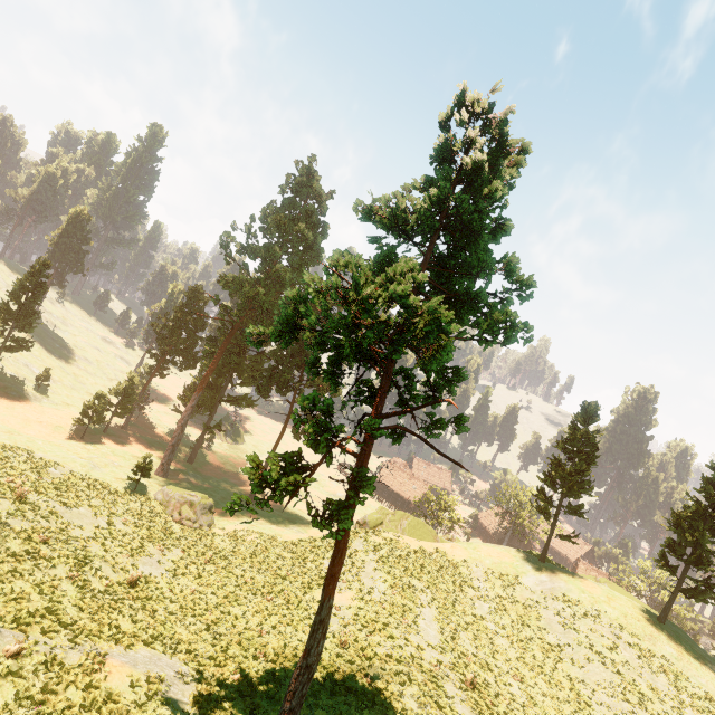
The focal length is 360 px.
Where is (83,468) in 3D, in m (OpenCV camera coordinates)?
(-24.98, 10.12, 32.56)

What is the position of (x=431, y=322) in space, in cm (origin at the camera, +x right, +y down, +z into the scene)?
(190, -90, 912)

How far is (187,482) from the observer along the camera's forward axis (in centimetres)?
4469

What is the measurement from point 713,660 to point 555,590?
11892 millimetres

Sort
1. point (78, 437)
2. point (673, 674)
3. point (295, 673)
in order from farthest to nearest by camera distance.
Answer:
point (78, 437) → point (673, 674) → point (295, 673)

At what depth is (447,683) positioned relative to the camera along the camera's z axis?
17.7m

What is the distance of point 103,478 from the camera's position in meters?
32.8

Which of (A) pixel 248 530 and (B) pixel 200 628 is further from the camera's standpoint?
(A) pixel 248 530

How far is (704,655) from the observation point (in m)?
28.0

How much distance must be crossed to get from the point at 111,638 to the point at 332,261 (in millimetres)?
16466

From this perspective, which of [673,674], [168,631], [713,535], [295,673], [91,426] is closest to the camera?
[295,673]

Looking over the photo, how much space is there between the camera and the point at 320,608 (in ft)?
37.4

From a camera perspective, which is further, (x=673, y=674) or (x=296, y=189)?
(x=296, y=189)

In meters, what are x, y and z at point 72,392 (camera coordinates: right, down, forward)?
(-47.28, 5.83, 59.22)

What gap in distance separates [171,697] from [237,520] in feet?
90.4

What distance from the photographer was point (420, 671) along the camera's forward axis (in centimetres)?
1778

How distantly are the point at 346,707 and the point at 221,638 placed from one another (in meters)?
6.78

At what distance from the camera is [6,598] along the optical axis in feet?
41.1

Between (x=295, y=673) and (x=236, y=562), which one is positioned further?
(x=236, y=562)

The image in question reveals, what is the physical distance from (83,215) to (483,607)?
8861 cm

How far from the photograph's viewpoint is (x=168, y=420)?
70.8m

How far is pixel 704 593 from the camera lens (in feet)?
96.2

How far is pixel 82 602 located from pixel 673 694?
34.4 m
